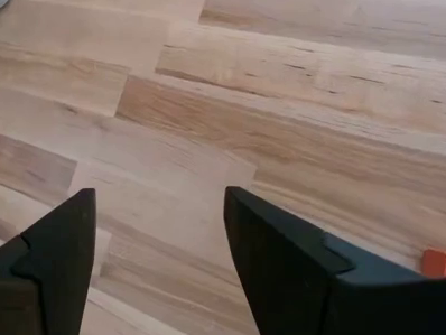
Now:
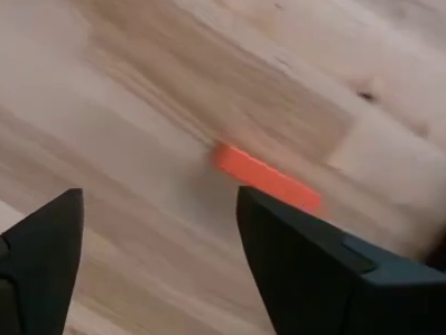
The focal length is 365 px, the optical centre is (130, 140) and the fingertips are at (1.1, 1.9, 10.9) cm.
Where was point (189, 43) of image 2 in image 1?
[351, 157]
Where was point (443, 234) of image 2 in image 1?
out of view
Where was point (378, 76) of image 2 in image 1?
out of view
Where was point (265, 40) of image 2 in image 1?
[434, 136]
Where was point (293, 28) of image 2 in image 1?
out of view
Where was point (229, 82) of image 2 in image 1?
[409, 184]
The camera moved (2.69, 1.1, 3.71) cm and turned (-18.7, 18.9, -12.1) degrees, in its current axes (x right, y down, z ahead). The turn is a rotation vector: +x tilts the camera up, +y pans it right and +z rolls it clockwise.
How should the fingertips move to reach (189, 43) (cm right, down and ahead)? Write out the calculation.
In image 1: (351, 157)
Lens distortion: small
With the camera's turn undone = (351, 157) rotated by (18.7, -18.9, 12.1) degrees = (217, 71)
Parallax in x = 217 − 189 = 28 px
Pixels from centre = 217 − 130 = 87 px
Depth = (focal length × move right − pixels from centre × move ahead) ÷ parallax = (365 × 2.69 − 87 × 3.71) ÷ 28 = (981.85 − 322.77) ÷ 28 = 659.08 ÷ 28 = 23.5 cm
Right of the camera = (x − centre x) × depth ÷ focal length = (189 − 130) × 23.5 ÷ 365 = 3.8 cm
Down from the camera = (y − centre y) × depth ÷ focal length = (43 − 140) × 23.5 ÷ 365 = -6.2 cm
Offset = (right, down, depth) − fingertips = (3.8, -6.2, 23.5) − (1.1, 1.9, 10.9) = (2.7, -8.1, 12.6) cm
Between the fingers? no
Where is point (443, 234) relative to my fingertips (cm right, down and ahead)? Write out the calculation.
In image 1: out of view, so can't triangulate
Estimated depth ≈ 23.5 cm
Right of the camera ≈ 20.4 cm
Down from the camera ≈ 6.2 cm
Offset = (right, down, depth) − fingertips = (20.4, 6.2, 23.5) − (1.1, 1.9, 10.9) = (19.3, 4.3, 12.6) cm
Between the fingers? no
